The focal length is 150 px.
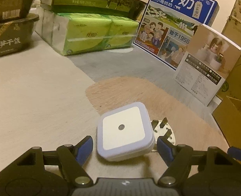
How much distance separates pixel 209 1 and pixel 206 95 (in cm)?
28.4

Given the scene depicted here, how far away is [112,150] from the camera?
0.15 metres

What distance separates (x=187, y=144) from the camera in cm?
22.0

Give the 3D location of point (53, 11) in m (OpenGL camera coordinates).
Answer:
(-0.161, 0.206, -0.276)

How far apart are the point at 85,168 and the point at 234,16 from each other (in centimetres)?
54.5

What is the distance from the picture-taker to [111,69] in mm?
329

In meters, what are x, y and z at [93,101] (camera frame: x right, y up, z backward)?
(-0.044, -0.006, -0.234)

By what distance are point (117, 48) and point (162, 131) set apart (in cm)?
32.1

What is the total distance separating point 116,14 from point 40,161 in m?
0.46

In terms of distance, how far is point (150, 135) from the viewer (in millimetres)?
143

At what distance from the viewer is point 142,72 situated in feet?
1.20

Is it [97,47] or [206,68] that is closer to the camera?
[206,68]

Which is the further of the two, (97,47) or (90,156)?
(97,47)

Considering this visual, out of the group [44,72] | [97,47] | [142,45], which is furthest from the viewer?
[142,45]

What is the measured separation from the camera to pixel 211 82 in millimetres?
317

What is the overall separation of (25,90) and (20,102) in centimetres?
3.0

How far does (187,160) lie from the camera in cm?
7.5

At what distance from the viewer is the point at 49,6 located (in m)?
0.28

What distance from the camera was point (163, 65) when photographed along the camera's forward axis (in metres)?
0.45

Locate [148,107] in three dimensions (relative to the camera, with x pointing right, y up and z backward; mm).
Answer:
(50, -17, -264)

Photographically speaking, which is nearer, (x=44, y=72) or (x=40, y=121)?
(x=40, y=121)

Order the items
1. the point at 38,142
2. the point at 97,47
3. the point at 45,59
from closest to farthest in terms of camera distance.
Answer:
the point at 38,142, the point at 45,59, the point at 97,47

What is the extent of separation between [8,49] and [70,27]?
164 mm
